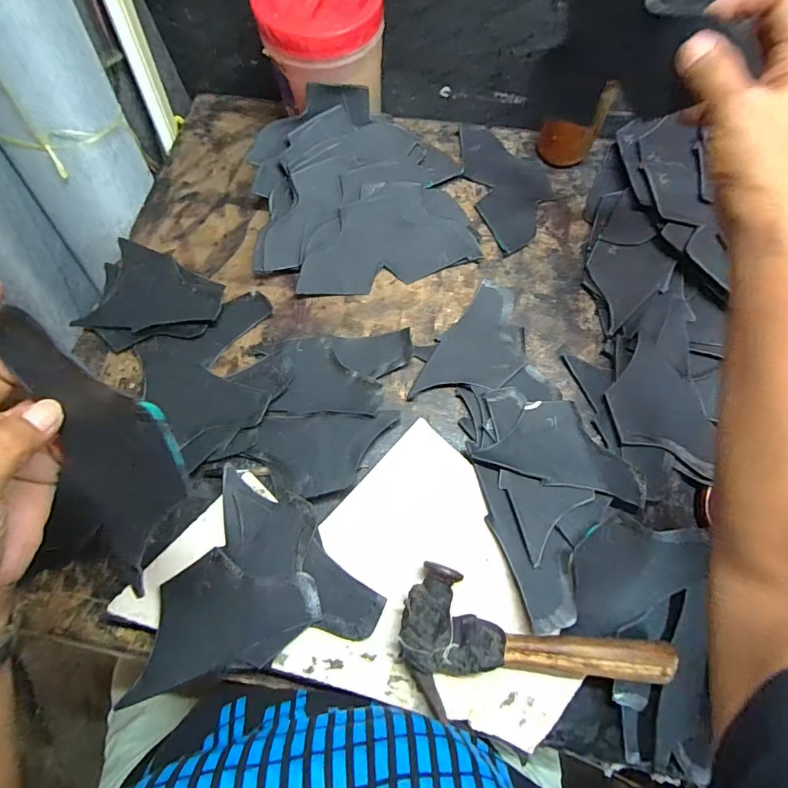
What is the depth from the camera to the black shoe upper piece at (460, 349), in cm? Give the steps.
Opposite edges: (498, 287), (411, 398)
Real size across the line of sight ≈ 13.9 cm
Size in the image = √((498 − 411)² + (398 − 287)²) = 141 px
Focal length ≈ 440 px
Distance from the camera = focal length × real size ÷ size in the image = 440 × 13.9 ÷ 141 = 43.4 cm
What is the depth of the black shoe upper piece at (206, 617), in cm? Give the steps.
Opposite edges: (120, 706), (312, 581)
Real size across the line of sight ≈ 17.1 cm
Size in the image = √((312 − 120)² + (706 − 581)²) = 229 px
Distance from the camera = focal length × real size ÷ size in the image = 440 × 17.1 ÷ 229 = 32.9 cm
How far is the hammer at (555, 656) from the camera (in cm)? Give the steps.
Opposite edges: (409, 592), (669, 683)
Real size across the line of sight ≈ 19.3 cm
Size in the image = √((669 − 409)² + (683 − 592)²) = 275 px
Distance from the camera = focal length × real size ÷ size in the image = 440 × 19.3 ÷ 275 = 30.9 cm
